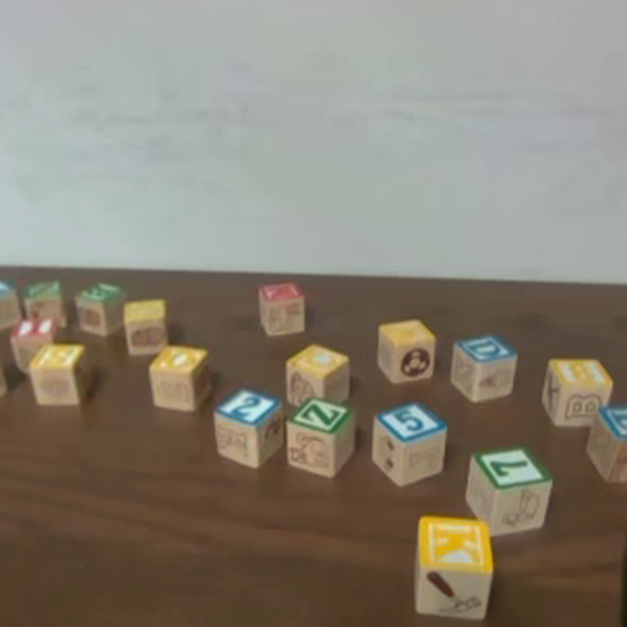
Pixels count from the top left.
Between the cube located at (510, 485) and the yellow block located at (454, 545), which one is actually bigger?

The cube.

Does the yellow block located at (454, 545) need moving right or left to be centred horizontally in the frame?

Left.

